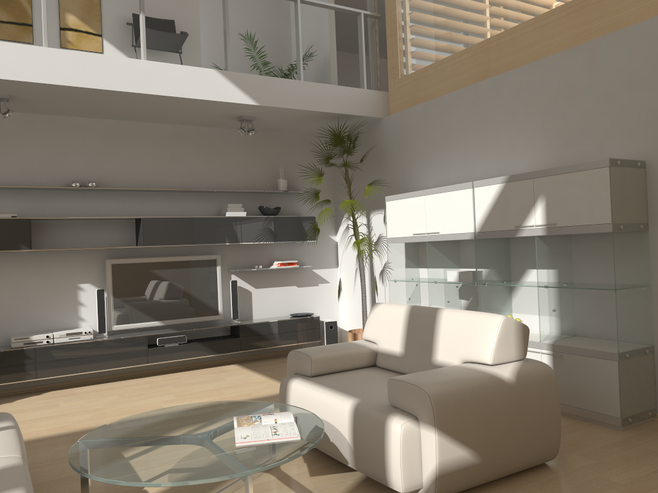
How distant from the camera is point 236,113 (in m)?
5.94

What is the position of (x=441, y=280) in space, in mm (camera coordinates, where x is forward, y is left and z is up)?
(5276, -1038, -318)

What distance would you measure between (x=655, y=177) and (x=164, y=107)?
14.0ft

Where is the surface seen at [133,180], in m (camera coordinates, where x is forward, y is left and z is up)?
(6.06, 2.07, 0.70)

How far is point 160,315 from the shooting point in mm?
6076

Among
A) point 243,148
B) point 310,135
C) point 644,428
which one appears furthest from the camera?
point 310,135

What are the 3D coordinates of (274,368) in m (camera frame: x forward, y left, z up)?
(6.11, 0.59, -1.31)

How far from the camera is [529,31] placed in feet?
15.6

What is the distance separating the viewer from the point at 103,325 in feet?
18.8

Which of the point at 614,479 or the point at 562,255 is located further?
the point at 562,255

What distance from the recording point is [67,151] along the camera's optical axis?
5738mm

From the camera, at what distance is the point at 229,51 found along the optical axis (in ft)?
18.2

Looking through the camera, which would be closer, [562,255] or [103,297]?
[562,255]

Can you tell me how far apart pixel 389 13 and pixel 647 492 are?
534 centimetres

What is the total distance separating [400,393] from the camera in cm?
285

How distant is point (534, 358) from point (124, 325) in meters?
4.01

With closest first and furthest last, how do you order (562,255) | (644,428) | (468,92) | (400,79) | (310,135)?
(644,428), (562,255), (468,92), (400,79), (310,135)

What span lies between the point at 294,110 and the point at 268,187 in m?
1.26

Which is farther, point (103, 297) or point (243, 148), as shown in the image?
point (243, 148)

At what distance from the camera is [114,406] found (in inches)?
189

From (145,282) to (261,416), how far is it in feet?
11.6

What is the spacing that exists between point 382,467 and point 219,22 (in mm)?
6710

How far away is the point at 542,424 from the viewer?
3013 mm
